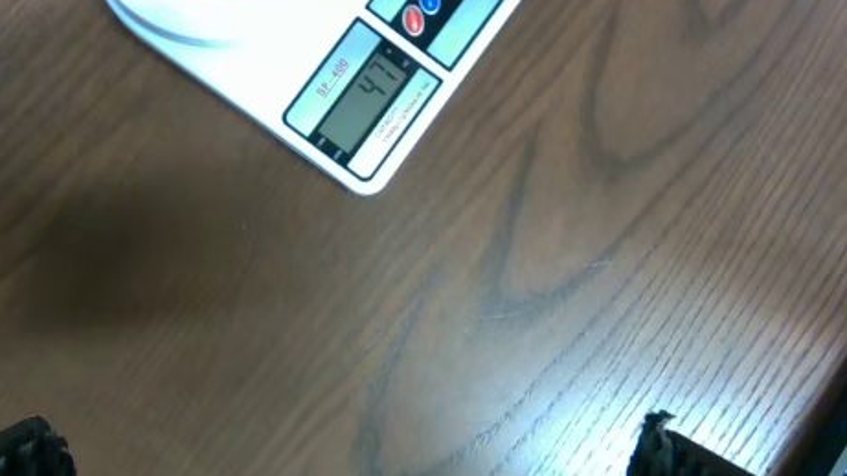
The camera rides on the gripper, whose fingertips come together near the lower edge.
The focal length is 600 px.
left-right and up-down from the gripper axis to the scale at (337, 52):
0.8 centimeters to the left, 3.0 centimeters up
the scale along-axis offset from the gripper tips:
24.9 centimeters
